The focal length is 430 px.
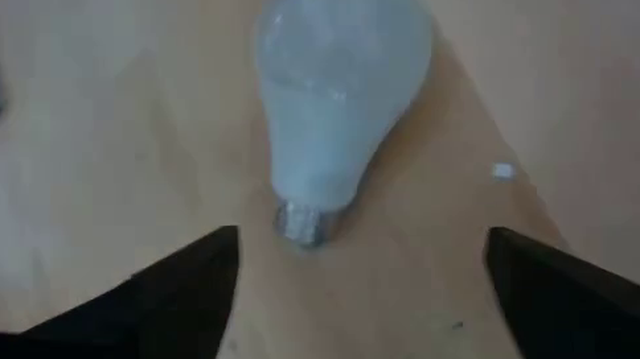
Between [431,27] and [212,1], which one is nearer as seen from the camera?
[431,27]

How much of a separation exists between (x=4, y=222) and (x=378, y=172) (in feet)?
0.876

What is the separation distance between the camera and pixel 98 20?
25.4 cm

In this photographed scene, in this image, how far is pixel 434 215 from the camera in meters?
0.162

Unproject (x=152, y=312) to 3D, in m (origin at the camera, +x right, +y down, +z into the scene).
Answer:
(-0.025, 0.020, 0.064)

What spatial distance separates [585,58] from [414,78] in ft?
0.187

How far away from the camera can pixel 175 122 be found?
224mm

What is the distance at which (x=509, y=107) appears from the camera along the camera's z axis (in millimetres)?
150

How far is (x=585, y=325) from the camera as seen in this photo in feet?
0.236

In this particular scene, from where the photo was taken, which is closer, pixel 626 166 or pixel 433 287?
pixel 626 166

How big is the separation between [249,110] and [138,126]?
0.074 m

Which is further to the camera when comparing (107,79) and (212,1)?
(107,79)

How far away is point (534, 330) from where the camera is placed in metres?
0.087

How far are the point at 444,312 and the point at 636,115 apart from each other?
3.64 inches

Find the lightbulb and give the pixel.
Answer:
[339, 56]

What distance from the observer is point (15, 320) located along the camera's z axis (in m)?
0.283

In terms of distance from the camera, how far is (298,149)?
159mm

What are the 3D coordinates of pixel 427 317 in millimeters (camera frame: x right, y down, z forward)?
(41, 52, 162)
